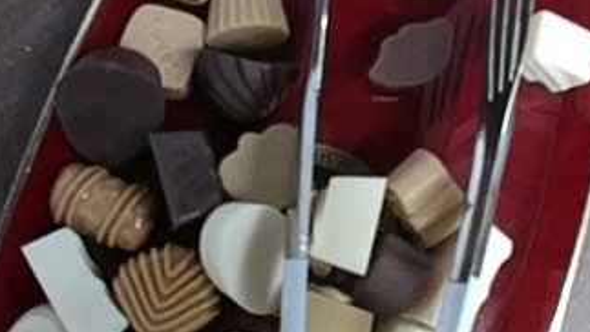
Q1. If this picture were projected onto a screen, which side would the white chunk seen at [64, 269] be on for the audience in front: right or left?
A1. Left.

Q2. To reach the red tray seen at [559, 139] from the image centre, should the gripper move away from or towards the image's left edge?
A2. Away from.

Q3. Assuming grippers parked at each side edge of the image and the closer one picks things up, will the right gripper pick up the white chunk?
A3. No.

